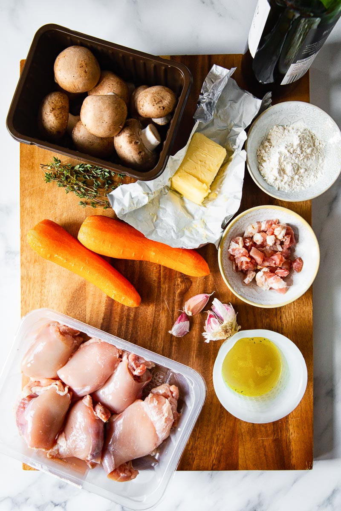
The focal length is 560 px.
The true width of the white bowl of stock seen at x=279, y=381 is 11.3 centimeters.
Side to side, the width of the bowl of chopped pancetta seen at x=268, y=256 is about 12.2 centimeters.
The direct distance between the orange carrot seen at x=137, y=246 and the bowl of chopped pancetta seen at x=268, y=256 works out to 16.0 centimeters.
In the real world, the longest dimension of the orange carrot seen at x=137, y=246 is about 16.6 centimeters.
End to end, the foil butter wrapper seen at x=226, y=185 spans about 20.8 centimeters.
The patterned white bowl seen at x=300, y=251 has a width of 12.1 centimeters.
